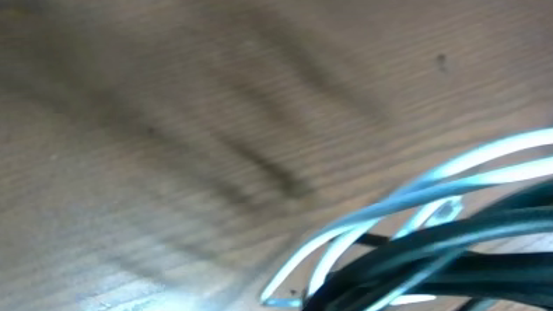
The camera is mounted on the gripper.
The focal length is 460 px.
closer one? the point at <311, 10> / the point at <153, 52>
Tell me briefly.
Answer: Going with the point at <153, 52>.
Compute the depth of the point at <301, 49> in camera coordinates. Answer in a sentence.
Answer: It's 33 cm away.
What's the camera's distance to the point at <539, 65>? Answer in a sentence.
Answer: That's 43 cm.
what's the real distance the point at <447, 7> to the point at <539, 65>
Answer in a sentence.
Answer: I'd say 11 cm.
Determine whether the point at <307, 125> is positioned at a distance of less than 10 cm from the camera.
Answer: no
How much distance separates the camera from the point at <238, 52>? Tell me briefly.
Answer: About 31 cm.
